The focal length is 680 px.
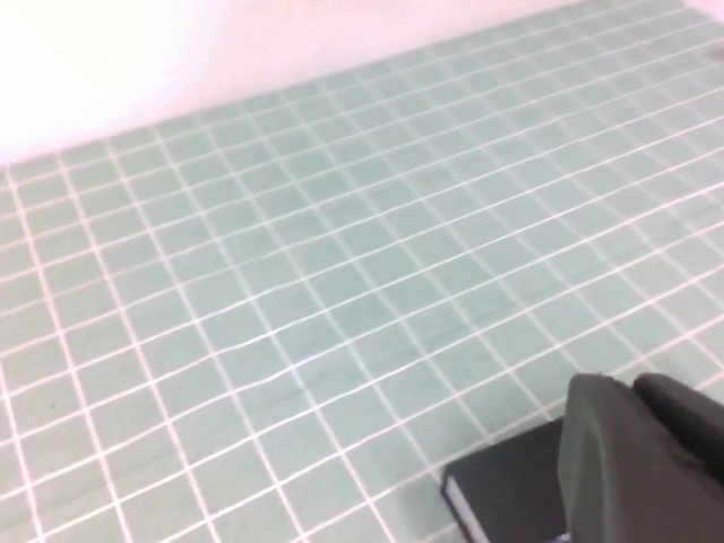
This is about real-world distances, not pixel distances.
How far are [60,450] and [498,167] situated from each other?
17.26 inches

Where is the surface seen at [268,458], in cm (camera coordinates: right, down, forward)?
(-5.9, 11.6, 44.9)

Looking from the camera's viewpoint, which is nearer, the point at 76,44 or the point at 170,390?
the point at 170,390

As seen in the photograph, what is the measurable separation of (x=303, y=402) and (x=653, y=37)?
61.7 centimetres

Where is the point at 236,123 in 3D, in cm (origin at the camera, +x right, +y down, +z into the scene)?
(-12.4, -16.3, 70.4)

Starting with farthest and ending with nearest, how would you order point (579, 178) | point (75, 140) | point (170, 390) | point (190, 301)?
point (75, 140) → point (579, 178) → point (190, 301) → point (170, 390)

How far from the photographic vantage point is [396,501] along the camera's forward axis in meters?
0.427

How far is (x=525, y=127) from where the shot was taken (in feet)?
2.256

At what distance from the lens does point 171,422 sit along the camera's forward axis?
470 mm

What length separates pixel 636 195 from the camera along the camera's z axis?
2.013 ft

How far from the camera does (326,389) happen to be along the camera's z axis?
1.587 ft

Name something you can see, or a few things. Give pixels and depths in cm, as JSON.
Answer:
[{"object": "case", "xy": [503, 498], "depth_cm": 38.5}]

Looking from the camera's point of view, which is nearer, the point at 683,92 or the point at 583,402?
the point at 583,402

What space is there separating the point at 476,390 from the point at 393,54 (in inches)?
18.26

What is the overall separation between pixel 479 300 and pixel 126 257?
0.296 m

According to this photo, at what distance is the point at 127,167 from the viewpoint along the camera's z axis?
660mm

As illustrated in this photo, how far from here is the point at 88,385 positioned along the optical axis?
49.3 centimetres

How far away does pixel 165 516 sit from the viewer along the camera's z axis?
0.425 meters
